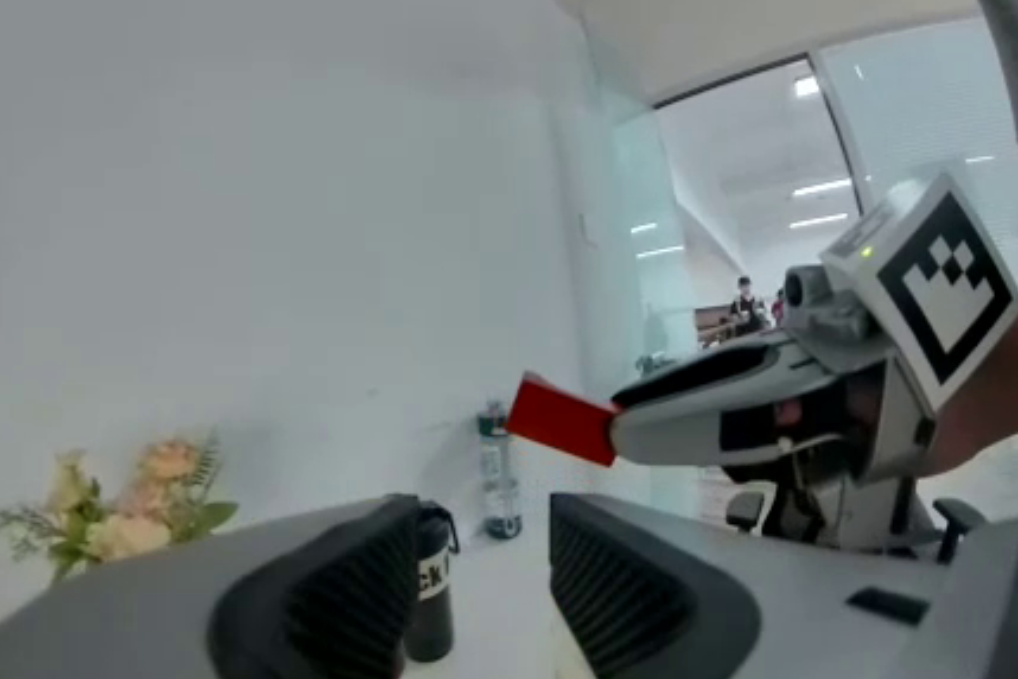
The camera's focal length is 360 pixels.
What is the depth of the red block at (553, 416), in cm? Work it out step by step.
Actual size: about 5.2 cm
Edges: (512, 401), (608, 437)
Size in the image = sqrt((608 - 512)^2 + (437 - 401)^2) = 103 px
Depth = focal length * actual size / size in the image = 360 * 5.2 / 103 = 18.2 cm
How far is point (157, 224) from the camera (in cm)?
33.3
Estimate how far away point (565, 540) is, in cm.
9.7
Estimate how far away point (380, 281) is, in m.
0.551
